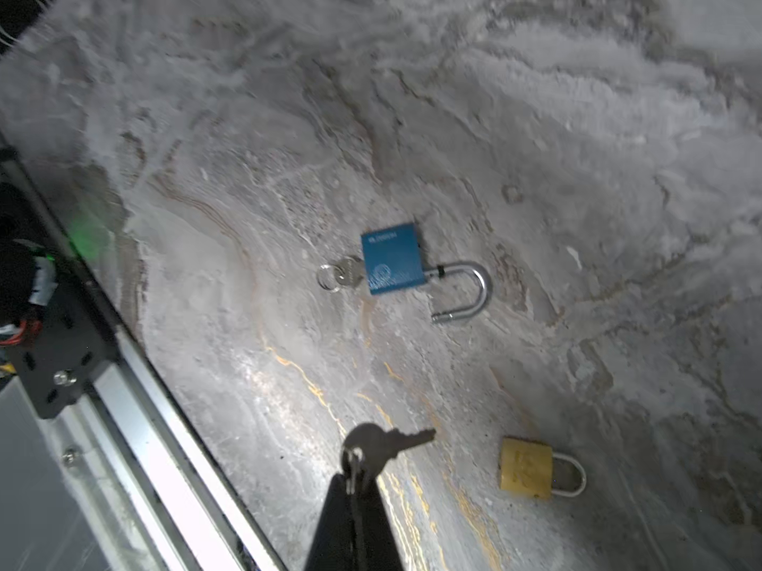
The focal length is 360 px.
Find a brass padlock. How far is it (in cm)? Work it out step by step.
Position in the image: (524, 467)
Edges: (499, 463), (587, 479)
Size in the image = √((587 - 499)² + (479 - 463)²) = 89 px
Real size ≈ 4.7 cm
Depth = focal length × real size / size in the image = 360 × 4.7 / 89 = 19.0 cm
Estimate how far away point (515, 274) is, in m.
0.215
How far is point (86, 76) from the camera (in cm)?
33.2
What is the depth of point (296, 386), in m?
0.229
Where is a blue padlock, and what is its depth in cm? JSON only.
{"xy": [393, 260], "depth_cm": 21.8}
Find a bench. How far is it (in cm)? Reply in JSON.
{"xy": [633, 173], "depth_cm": 21.1}
